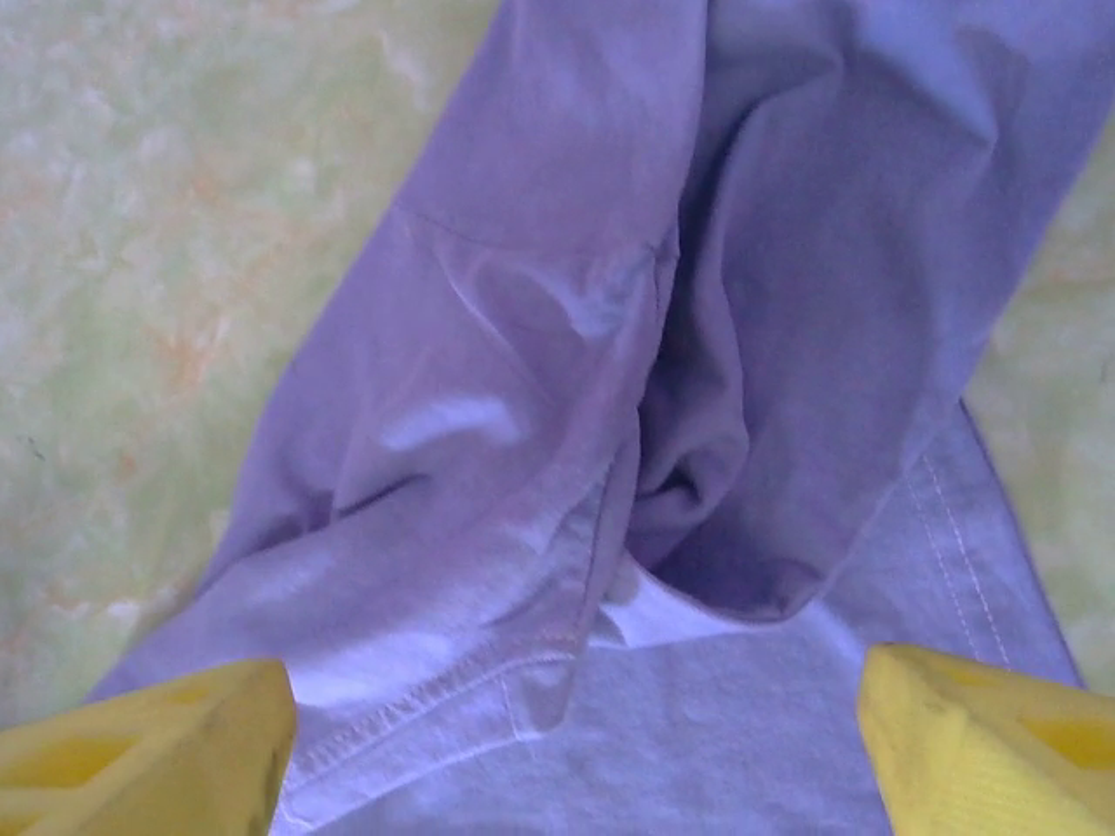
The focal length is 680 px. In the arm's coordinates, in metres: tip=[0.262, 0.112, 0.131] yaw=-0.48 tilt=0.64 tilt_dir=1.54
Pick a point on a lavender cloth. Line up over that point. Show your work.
Lavender cloth: pixel (687, 274)
Where the gripper would land: (684, 596)
Offset right in the image ≈ 0.004 m
Offset up in the image ≈ 0.094 m
Image right, in the arm's axes = (cos(yaw), sin(yaw)) = (cos(-0.48), sin(-0.48)) = (0.887, -0.462)
Image up, in the arm's axes = (-sin(yaw), cos(yaw)) = (0.462, 0.887)
Move = offset right × image right + offset up × image up = 0.004 × (0.887, -0.462) + 0.094 × (0.462, 0.887) = (0.047, 0.082) m
Target = tip + move = (0.262, 0.112) + (0.047, 0.082) = (0.309, 0.194) m
Length of the move = √(0.047² + 0.082²) = 0.095 m
Lined up to begin with (within 0.02 m)? 0.095 ≥ 0.02, so no
